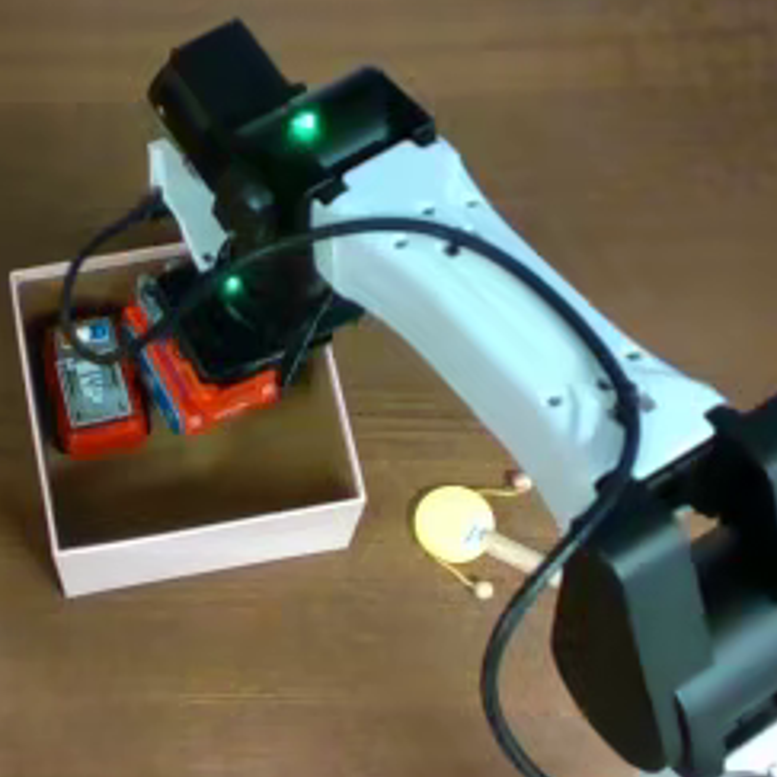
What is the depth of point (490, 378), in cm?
54.4
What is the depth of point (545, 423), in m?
0.519
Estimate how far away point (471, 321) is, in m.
0.546
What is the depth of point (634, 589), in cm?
48.1
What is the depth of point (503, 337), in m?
0.539
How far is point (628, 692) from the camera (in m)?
0.515
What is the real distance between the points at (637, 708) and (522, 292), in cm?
15.5
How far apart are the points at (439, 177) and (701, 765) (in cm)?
24.4
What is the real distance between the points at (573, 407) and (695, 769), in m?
0.141
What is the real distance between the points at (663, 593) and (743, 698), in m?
0.069
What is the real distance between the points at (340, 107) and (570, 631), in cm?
23.5
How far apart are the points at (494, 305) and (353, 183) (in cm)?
8.3
